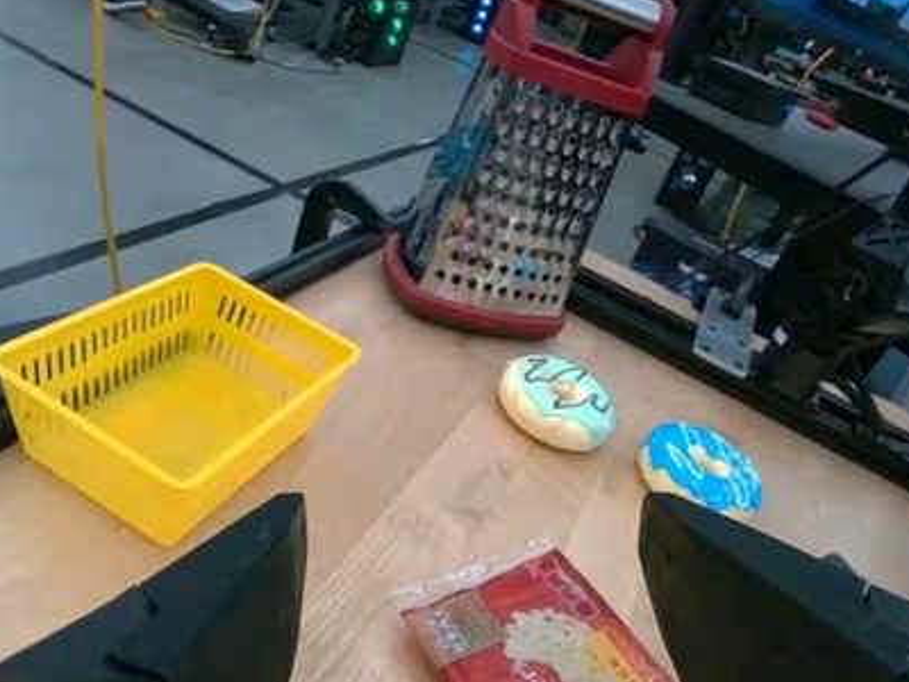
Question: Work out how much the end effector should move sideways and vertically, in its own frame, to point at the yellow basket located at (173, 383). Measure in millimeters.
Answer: left by 140 millimeters / down by 82 millimeters

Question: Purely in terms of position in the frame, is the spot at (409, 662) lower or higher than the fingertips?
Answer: lower

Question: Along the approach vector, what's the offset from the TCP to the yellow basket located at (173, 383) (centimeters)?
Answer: 29.2 centimeters

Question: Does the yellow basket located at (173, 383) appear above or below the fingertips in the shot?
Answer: above

